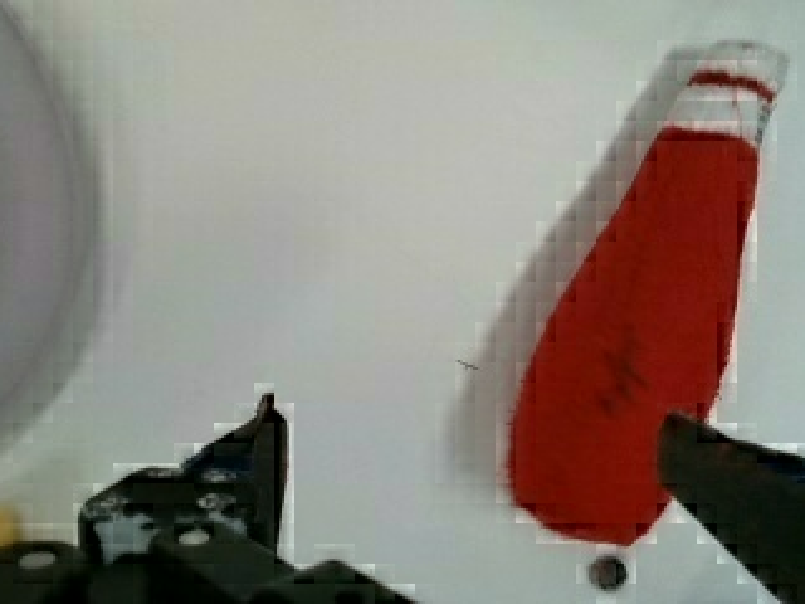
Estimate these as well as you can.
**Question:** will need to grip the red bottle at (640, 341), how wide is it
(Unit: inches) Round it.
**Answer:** 2

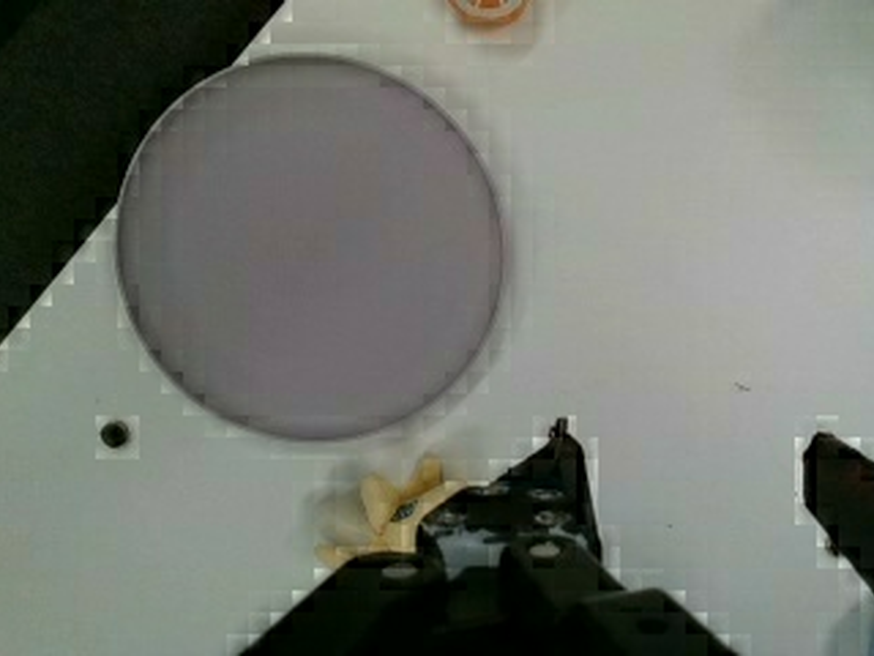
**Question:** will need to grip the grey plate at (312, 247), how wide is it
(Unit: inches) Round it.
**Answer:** 9

